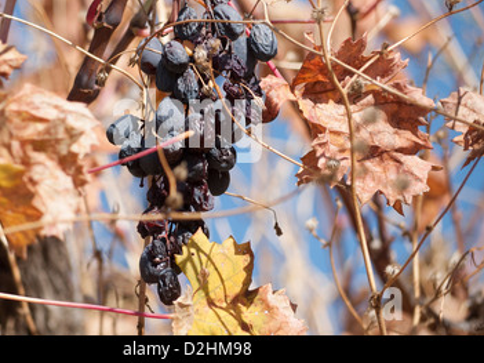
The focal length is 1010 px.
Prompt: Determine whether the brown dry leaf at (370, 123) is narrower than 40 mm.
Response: no

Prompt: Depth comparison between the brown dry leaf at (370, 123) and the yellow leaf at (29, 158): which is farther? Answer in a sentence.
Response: Measured from the camera, the farther of the brown dry leaf at (370, 123) and the yellow leaf at (29, 158) is the brown dry leaf.

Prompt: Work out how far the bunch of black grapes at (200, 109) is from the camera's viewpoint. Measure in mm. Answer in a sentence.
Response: The camera sees the bunch of black grapes at (200, 109) at a depth of 512 mm.

